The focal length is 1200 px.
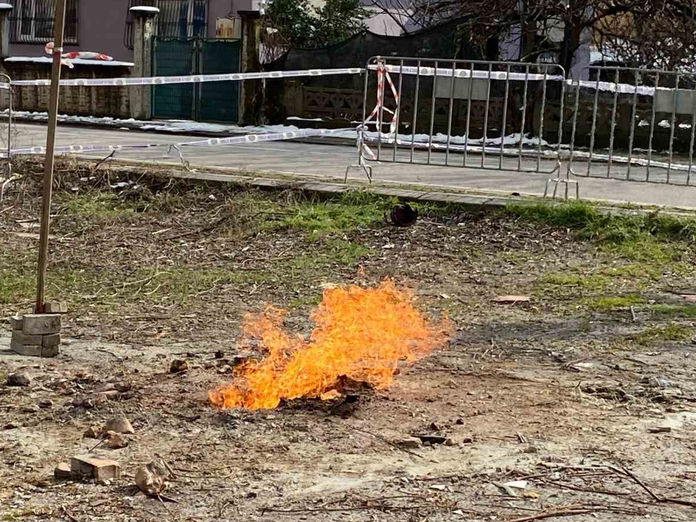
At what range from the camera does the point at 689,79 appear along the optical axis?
1560 cm

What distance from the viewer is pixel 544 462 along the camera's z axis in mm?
4656

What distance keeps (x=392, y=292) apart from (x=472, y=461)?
11.9 ft

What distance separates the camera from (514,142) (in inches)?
721

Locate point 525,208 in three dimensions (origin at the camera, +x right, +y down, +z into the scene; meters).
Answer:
(1.59, -0.47, 10.70)

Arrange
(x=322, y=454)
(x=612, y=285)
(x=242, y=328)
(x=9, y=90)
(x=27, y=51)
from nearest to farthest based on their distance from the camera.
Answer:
(x=322, y=454) → (x=242, y=328) → (x=612, y=285) → (x=9, y=90) → (x=27, y=51)

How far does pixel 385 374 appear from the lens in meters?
5.82

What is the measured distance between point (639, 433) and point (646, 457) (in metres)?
0.34

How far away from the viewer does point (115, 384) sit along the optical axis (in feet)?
18.6

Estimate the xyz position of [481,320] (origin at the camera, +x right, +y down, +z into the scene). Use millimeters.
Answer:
(838, 370, 7514)

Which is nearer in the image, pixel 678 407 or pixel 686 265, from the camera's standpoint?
pixel 678 407

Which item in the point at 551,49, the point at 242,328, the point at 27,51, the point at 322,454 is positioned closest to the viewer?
the point at 322,454

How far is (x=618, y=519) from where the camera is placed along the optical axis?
160 inches

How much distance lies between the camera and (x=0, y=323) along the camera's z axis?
23.2ft

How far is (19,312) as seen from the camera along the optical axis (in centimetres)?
735

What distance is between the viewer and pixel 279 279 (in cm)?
862

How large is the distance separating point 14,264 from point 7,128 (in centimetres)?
561

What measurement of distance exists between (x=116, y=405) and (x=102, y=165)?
792cm

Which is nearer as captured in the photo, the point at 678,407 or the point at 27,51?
the point at 678,407

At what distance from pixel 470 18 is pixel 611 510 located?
58.6 ft

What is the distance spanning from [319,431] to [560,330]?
2.64 meters

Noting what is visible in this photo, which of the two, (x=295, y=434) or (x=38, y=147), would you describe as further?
(x=38, y=147)

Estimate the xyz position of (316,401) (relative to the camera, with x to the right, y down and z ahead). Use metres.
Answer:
(-0.14, 0.63, 5.36)
